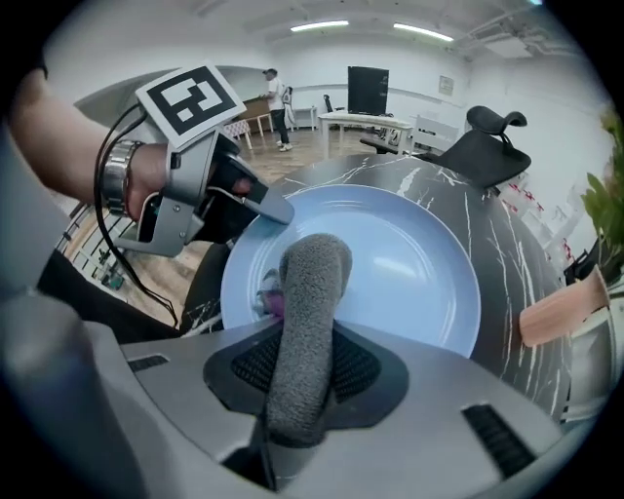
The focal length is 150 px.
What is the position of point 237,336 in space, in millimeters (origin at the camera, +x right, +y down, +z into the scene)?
(-39, 46, 64)

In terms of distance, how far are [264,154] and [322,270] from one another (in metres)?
3.51

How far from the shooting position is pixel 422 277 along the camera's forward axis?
139 mm

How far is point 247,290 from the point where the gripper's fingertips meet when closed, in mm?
61

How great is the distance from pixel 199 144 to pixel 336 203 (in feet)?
0.58

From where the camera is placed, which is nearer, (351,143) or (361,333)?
(361,333)

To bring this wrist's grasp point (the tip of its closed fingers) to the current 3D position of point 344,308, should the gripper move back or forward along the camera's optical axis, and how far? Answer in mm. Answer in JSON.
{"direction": "forward", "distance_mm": 25}

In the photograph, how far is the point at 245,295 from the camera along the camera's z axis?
0.12 m

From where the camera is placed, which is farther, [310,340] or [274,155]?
[274,155]

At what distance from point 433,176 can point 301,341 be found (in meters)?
0.46

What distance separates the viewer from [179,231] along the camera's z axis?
0.09m

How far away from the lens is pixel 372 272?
15.2 centimetres

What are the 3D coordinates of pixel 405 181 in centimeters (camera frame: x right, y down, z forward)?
(20.1, -14.3, 27.4)

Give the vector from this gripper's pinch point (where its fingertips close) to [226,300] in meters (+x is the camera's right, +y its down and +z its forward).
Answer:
(-0.065, -0.009, 0.001)

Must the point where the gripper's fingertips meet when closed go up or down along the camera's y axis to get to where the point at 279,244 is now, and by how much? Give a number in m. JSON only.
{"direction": "up", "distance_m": 0.057}

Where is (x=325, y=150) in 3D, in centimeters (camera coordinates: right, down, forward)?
(11.9, -96.6, 130.7)

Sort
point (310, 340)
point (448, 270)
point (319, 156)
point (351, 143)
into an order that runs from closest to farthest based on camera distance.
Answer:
1. point (310, 340)
2. point (448, 270)
3. point (319, 156)
4. point (351, 143)

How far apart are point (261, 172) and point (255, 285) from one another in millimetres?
2523

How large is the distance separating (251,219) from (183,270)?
1.43 m

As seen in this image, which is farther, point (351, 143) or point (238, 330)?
point (351, 143)

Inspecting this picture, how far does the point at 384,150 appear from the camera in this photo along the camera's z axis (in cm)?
76.3

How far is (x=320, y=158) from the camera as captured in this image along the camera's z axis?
2.38m

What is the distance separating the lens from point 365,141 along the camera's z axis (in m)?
0.77

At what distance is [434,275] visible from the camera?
0.446 feet

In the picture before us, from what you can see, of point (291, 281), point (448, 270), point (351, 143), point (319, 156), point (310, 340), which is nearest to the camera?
point (310, 340)

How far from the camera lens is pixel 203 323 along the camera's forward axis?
126mm

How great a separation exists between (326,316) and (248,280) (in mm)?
90
